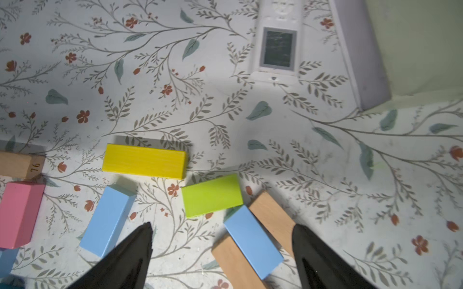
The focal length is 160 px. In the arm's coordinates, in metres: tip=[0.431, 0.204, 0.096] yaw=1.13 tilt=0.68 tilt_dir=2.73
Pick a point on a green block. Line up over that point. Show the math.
Green block: pixel (212, 194)
Where the gripper would land: (227, 210)
Gap right in the image ≈ -0.016 m
Gap up in the image ≈ 0.015 m
Image right, in the arm's axes = (cos(yaw), sin(yaw)) = (cos(1.13), sin(1.13)) = (0.427, 0.904)
Image up, in the arm's axes = (-sin(yaw), cos(yaw)) = (-0.904, 0.427)
Move = gap right · image right + gap up · image up = -0.016 · (0.427, 0.904) + 0.015 · (-0.904, 0.427) = (-0.020, -0.008) m
Target = tip + move = (0.431, 0.204) + (-0.020, -0.008) = (0.411, 0.196) m
Length of the move = √((-0.020)² + (-0.008)²) = 0.022 m
Lined up before the move (within 0.02 m)? 0.022 ≥ 0.02, so no
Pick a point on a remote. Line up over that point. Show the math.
Remote: pixel (276, 45)
Where the gripper would land: (227, 210)
Gap right in the image ≈ 0.057 m
Gap up in the image ≈ 0.174 m
Image right, in the arm's axes = (cos(yaw), sin(yaw)) = (cos(1.13), sin(1.13)) = (0.427, 0.904)
Image up, in the arm's axes = (-sin(yaw), cos(yaw)) = (-0.904, 0.427)
Move = gap right · image right + gap up · image up = 0.057 · (0.427, 0.904) + 0.174 · (-0.904, 0.427) = (-0.133, 0.126) m
Target = tip + move = (0.431, 0.204) + (-0.133, 0.126) = (0.298, 0.330) m
Length of the move = √((-0.133)² + 0.126²) = 0.183 m
Lined up before the move (within 0.02 m)? 0.183 ≥ 0.02, so no
